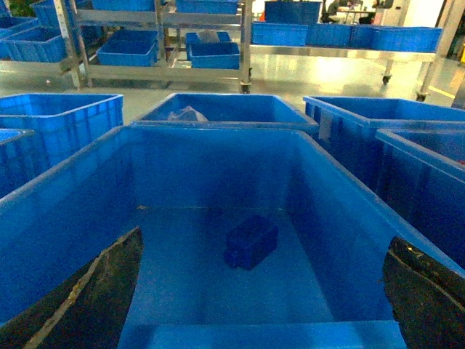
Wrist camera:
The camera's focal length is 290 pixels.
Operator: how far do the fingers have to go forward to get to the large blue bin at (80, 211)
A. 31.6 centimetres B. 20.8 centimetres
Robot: B
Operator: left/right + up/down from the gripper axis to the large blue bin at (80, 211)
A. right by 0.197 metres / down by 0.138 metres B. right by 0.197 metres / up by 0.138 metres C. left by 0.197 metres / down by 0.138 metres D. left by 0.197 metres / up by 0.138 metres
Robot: C
